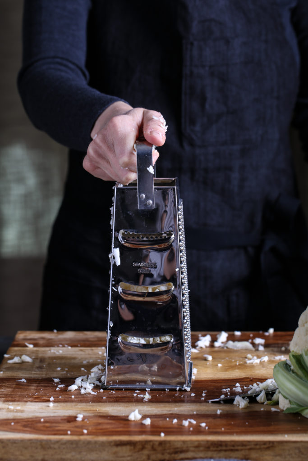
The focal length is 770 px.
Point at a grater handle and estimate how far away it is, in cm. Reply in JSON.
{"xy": [144, 175], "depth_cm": 70.5}
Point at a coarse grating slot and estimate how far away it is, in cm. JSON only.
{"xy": [145, 343], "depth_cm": 73.7}
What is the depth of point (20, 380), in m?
0.74
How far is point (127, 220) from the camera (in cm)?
74.2
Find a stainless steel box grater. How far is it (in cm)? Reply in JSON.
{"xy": [149, 286], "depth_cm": 73.7}
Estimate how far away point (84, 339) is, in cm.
86.9
